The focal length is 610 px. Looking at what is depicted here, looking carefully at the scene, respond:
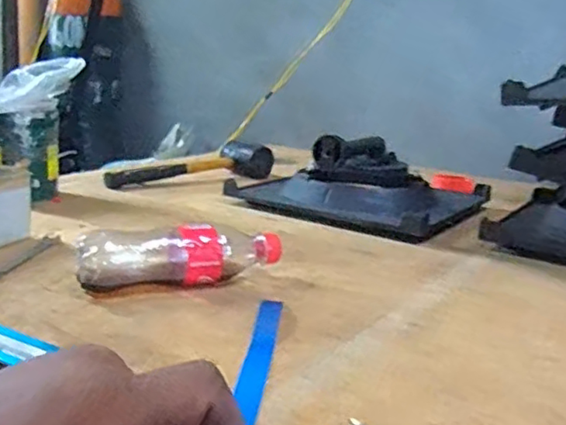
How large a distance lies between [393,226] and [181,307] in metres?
0.340

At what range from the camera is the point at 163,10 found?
1.643 metres

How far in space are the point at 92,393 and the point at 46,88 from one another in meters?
0.718

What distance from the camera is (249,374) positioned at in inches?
16.33

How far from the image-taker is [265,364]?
1.420ft

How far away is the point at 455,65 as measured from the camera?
4.635 ft

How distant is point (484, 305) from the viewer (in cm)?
57.9

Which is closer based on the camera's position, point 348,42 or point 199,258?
point 199,258

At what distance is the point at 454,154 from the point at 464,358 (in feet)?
3.532

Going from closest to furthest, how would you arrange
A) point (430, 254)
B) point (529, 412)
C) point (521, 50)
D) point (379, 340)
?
1. point (529, 412)
2. point (379, 340)
3. point (430, 254)
4. point (521, 50)

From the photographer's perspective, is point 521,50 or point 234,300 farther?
point 521,50

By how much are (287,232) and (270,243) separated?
0.178m

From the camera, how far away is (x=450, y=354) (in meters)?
0.476

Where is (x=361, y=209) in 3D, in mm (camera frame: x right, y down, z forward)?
(102, -6, 834)

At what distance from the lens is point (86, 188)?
899mm

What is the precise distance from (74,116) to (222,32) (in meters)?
0.470

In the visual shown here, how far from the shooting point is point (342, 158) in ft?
2.766

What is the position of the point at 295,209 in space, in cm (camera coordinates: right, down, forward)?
(1.5, -0.5, 86.6)

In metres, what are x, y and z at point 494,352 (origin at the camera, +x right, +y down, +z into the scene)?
(0.153, 0.102, 0.486)

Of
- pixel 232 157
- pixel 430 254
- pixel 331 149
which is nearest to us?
pixel 430 254

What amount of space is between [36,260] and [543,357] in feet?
1.484

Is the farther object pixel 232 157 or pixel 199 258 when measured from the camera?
pixel 232 157

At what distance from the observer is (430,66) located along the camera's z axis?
1.438 metres
